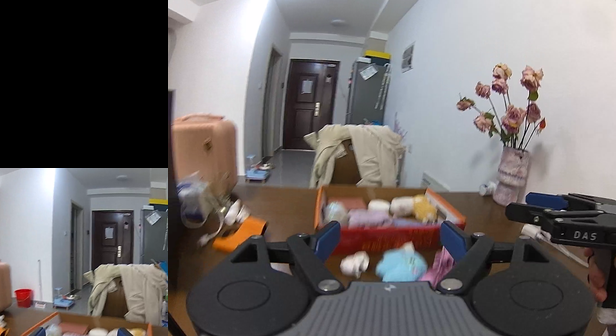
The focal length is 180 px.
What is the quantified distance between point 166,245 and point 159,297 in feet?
6.69

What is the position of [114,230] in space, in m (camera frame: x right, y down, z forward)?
(0.821, -0.614, 4.879)

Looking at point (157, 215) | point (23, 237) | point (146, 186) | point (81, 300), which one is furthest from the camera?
point (146, 186)

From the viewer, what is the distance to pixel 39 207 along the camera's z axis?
3052 mm

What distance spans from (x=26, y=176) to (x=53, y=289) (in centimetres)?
225.5

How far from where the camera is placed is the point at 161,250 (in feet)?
9.44

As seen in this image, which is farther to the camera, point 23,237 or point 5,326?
point 23,237

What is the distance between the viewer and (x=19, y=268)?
320.4 cm

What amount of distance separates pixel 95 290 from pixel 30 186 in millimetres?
2676

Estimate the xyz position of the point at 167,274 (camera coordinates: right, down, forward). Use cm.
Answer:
(131.1, 30.0, 256.6)

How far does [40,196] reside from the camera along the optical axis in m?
3.04

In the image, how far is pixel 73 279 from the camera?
4.15 m

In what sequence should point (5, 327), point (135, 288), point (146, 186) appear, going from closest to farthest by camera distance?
point (5, 327)
point (135, 288)
point (146, 186)

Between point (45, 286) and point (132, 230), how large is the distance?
286.1cm

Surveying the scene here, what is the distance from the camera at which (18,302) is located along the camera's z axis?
2958 millimetres

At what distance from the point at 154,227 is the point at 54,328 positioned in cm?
282.5

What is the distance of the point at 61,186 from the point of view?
3268 mm

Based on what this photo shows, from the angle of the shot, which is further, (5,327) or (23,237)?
(23,237)

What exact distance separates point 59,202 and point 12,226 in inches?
39.63

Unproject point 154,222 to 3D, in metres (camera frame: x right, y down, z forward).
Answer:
(1.202, -0.551, 2.895)

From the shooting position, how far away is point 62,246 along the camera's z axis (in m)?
3.42

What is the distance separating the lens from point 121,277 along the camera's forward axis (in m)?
1.20

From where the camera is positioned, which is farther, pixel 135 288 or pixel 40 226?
pixel 40 226
